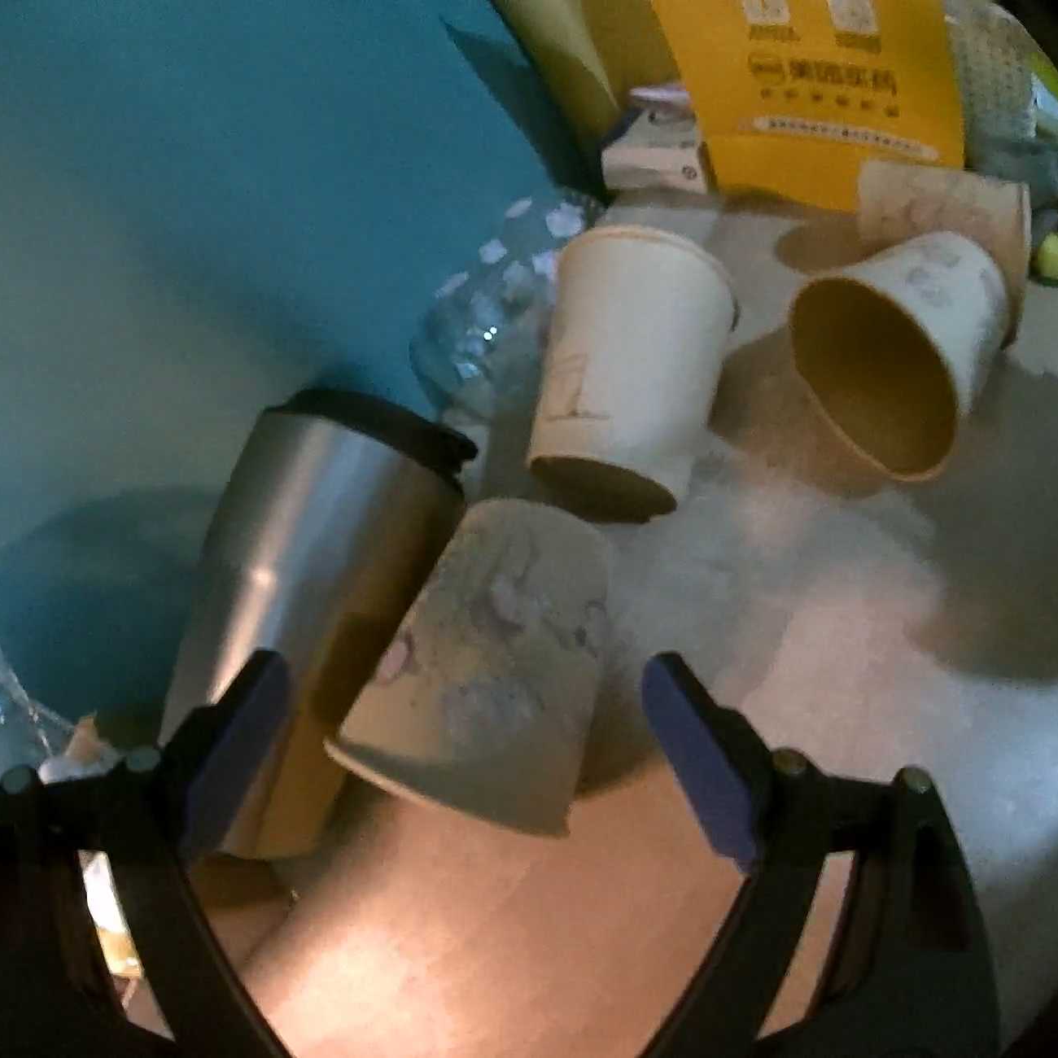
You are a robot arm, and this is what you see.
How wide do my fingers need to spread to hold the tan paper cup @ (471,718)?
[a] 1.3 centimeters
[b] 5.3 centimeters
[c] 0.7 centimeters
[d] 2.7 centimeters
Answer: b
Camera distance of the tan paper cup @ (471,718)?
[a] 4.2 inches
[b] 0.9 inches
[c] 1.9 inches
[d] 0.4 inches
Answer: a
